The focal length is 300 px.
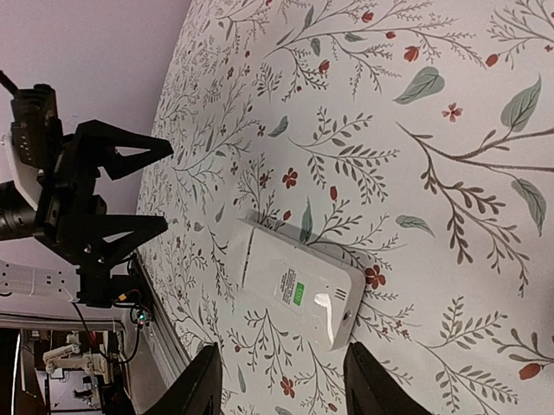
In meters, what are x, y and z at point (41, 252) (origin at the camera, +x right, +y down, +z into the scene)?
(-0.641, 0.124, 0.615)

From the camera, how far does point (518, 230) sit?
10.2 cm

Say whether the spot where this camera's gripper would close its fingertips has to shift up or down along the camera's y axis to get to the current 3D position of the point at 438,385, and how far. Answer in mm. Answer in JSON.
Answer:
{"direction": "down", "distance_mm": 41}

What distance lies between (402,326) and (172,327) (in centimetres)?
38.6

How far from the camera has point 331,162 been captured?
0.198m

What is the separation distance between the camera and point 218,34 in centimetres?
40.4

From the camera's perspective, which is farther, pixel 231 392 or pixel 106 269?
pixel 231 392

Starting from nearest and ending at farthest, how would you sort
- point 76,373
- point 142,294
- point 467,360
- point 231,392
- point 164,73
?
point 467,360 < point 231,392 < point 142,294 < point 164,73 < point 76,373

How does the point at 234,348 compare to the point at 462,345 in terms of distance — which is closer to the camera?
the point at 462,345

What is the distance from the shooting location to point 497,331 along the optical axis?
10.2 centimetres

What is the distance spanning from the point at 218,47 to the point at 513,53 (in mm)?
391

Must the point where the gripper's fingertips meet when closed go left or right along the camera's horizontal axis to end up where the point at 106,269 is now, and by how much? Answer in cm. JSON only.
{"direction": "left", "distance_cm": 14.0}

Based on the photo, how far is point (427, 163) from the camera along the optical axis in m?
0.143

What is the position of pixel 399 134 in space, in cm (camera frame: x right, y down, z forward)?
(7.0, -4.2, 15.8)

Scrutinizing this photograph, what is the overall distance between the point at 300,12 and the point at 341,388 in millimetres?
319

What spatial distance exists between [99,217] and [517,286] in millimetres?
250

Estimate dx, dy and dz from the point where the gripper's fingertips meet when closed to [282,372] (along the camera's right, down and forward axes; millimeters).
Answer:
(2, 82, 121)

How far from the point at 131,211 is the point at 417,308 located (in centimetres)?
76.6

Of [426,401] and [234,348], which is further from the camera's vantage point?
[234,348]

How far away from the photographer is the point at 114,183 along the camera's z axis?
69.1 centimetres

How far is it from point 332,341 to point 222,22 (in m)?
0.455

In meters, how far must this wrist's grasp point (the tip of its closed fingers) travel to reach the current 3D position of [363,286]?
0.086

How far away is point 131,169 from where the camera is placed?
0.262 metres

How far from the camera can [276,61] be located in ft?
0.871

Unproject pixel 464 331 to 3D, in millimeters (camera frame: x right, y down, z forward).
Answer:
(90, 61, 115)

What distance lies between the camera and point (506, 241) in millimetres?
106

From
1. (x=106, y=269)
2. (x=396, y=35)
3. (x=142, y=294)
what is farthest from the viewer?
(x=142, y=294)
